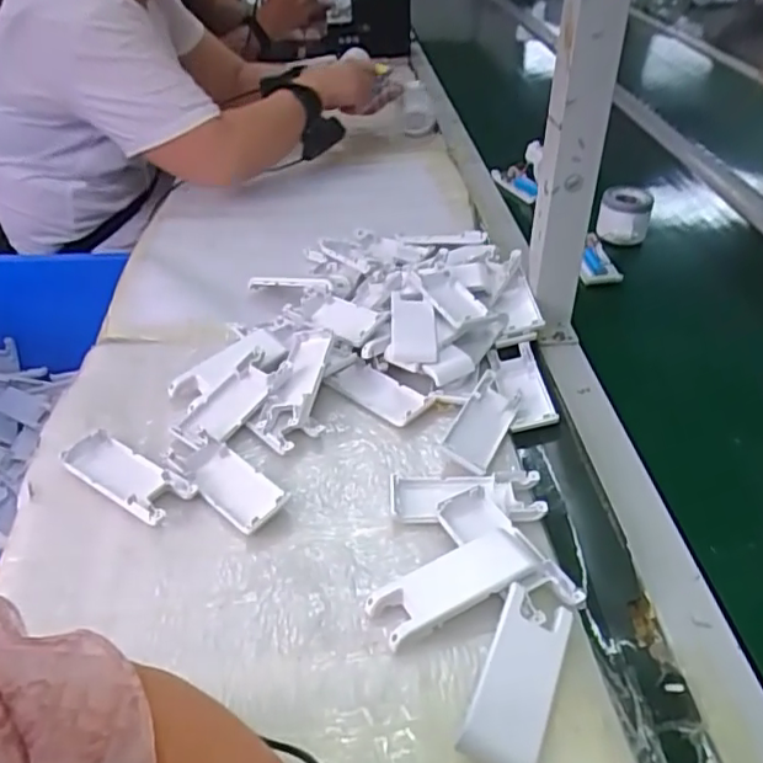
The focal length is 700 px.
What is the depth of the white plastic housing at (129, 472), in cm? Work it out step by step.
Edges: (85, 436), (190, 499)
Actual size ~ 8.8 cm
Size in the image = sqrt((190 - 85)**2 + (499 - 436)**2) = 122 px
Depth = focal length * actual size / size in the image = 700 * 8.8 / 122 = 50.5 cm
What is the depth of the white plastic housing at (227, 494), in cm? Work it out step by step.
Edges: (174, 441), (270, 518)
Actual size ~ 8.7 cm
Size in the image = sqrt((270 - 174)**2 + (518 - 441)**2) = 123 px
Depth = focal length * actual size / size in the image = 700 * 8.7 / 123 = 49.5 cm
